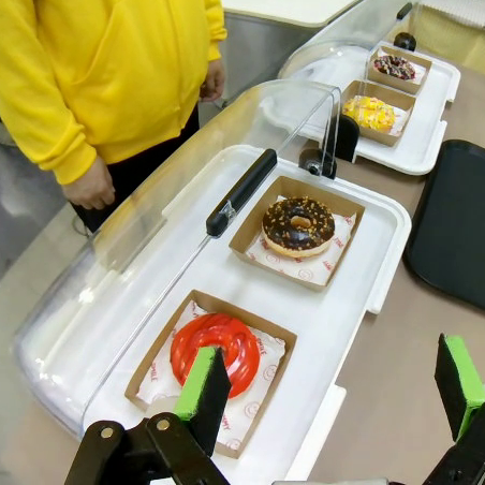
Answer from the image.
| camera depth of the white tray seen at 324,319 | 44.6 centimetres |
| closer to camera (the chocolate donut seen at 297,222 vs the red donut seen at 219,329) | the red donut |
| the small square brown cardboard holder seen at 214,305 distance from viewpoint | 41.6 centimetres |
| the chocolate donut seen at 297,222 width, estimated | 9.1 centimetres |
